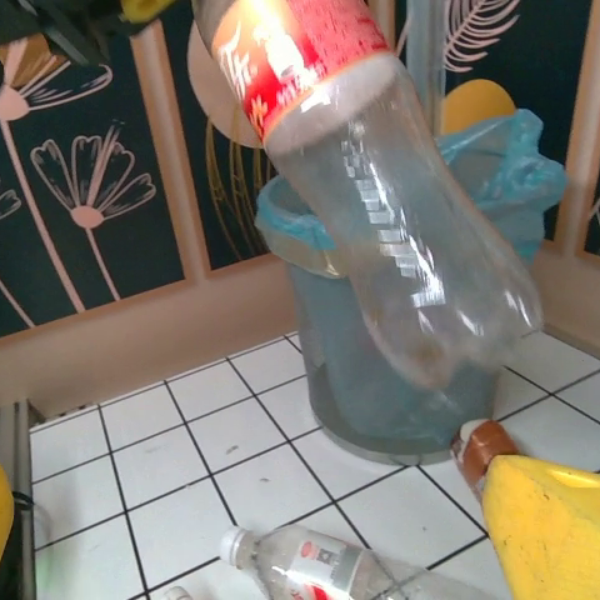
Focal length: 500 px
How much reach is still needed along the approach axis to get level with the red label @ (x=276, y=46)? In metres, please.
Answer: ~0.13 metres
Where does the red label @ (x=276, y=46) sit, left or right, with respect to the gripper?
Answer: right
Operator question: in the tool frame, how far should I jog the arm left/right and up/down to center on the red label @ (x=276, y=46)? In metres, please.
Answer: right by 0.01 metres; up by 0.08 metres
